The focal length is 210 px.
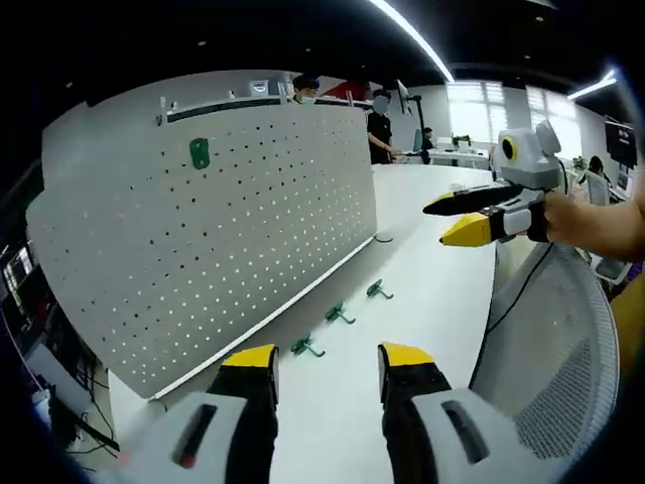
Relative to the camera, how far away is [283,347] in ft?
1.057

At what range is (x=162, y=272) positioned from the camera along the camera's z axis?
223 mm

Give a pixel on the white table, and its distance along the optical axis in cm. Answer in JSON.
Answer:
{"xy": [433, 292], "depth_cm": 36.9}

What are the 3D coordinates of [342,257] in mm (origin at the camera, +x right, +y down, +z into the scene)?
(37, 27, 518)

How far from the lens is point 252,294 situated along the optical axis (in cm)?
34.5

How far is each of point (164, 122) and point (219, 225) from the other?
2028mm

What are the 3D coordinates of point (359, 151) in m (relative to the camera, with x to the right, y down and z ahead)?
(0.080, -0.234, 0.486)

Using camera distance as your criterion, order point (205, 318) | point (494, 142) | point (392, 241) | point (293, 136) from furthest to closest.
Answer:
1. point (494, 142)
2. point (392, 241)
3. point (293, 136)
4. point (205, 318)

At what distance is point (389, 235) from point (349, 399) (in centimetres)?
47.7

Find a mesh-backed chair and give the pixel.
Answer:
[549,348]

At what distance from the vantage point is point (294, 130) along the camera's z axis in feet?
1.105

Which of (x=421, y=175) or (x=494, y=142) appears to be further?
(x=494, y=142)

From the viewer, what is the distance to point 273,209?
0.344 metres

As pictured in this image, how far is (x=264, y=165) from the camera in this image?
312mm

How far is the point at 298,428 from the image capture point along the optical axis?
19.4cm

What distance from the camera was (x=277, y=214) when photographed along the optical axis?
1.158 ft

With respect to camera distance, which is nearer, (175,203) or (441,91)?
(175,203)

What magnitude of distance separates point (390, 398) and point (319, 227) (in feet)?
1.288

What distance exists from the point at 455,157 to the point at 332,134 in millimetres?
3163
